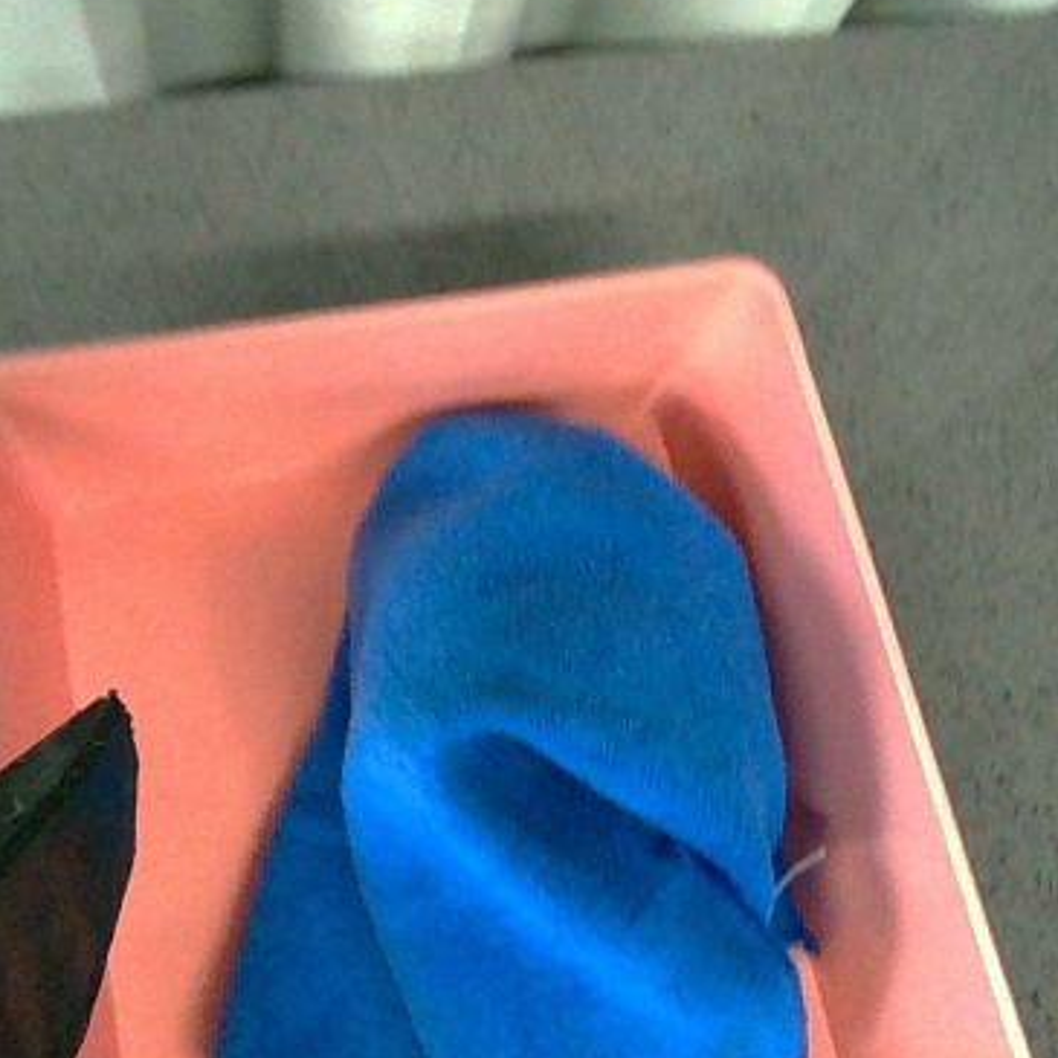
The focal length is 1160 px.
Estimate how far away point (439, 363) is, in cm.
35.1
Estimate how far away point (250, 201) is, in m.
0.436
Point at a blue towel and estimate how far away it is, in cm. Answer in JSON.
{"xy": [549, 784], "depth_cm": 29.2}
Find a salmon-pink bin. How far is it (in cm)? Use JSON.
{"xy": [102, 523], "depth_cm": 39.2}
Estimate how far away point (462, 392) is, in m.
0.369
